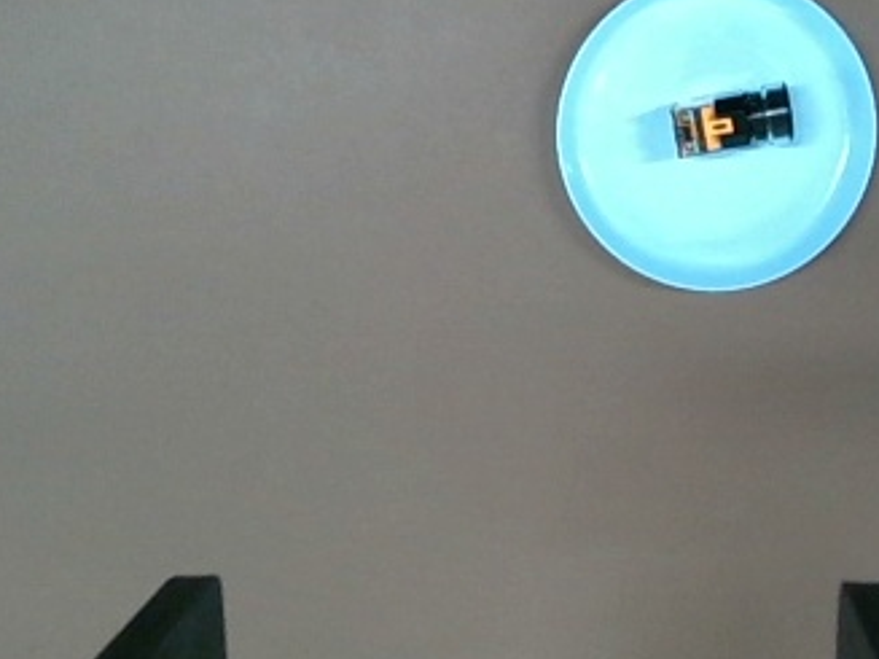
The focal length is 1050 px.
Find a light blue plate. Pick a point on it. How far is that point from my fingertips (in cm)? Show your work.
Where the fingertips would meet: at (531, 639), depth: about 16.4 cm
Light blue plate: at (729, 221), depth: about 62.5 cm
Forward = object depth - fingertip depth = 62.5 - 16.4 = 46.1 cm
Right of the fingertips: about 9.0 cm
Down from the fingertips: about -7.6 cm
Distance = sqrt(forward^2 + right^2 + down^2) = sqrt(46.1^2 + 9.0^2 + (-7.6)^2) = 47.6 cm
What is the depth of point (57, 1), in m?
0.628
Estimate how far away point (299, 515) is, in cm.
66.4
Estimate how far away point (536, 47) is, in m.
0.622
